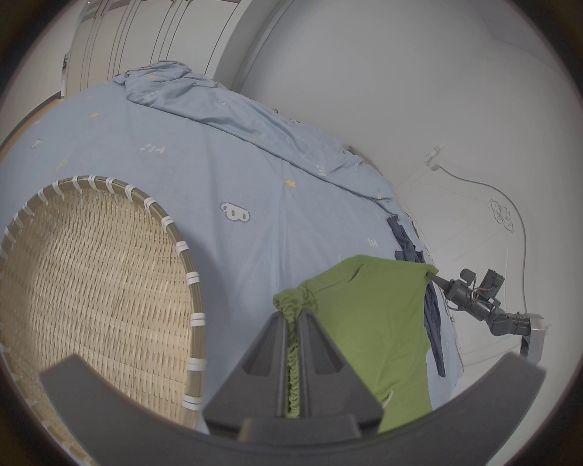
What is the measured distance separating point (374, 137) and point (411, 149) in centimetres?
38.1

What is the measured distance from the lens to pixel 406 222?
0.871 metres

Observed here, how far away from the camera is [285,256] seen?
0.257m

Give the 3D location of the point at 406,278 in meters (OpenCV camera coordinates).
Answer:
(0.261, 0.105, 0.300)

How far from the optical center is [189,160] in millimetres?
258

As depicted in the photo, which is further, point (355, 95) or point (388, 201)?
point (355, 95)

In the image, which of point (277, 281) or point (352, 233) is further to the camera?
point (352, 233)

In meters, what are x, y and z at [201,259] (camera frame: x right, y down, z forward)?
(-0.116, 0.034, 0.182)

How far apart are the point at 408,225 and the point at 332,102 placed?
1.152m

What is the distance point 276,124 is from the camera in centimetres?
45.3

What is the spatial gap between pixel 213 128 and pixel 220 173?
0.206m

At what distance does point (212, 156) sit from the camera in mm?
297

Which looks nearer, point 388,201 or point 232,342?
point 232,342

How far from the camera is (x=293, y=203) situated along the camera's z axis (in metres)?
0.349

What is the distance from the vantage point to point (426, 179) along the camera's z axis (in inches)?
36.17

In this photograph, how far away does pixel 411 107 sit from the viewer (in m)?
1.011

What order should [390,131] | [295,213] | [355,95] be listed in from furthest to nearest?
[390,131]
[355,95]
[295,213]

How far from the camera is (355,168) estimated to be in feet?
2.040

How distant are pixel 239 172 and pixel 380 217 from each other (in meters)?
0.588

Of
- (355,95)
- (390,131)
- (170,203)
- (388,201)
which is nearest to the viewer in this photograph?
(170,203)

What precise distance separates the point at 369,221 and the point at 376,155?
54.02 inches

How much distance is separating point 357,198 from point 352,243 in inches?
10.86

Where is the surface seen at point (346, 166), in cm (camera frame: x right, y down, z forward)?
(22.0, -27.1, 59.0)
